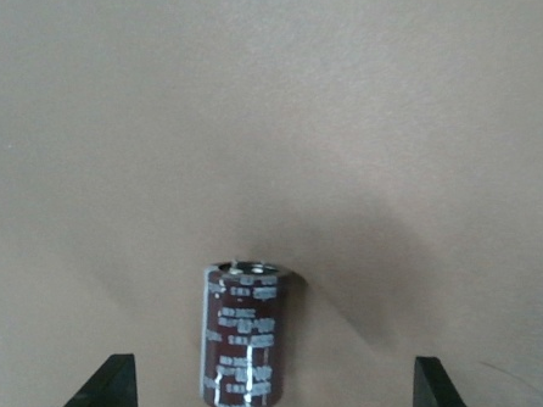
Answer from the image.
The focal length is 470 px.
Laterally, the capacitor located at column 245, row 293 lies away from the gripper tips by 0.9 centimetres left.
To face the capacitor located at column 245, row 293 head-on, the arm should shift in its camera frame up.
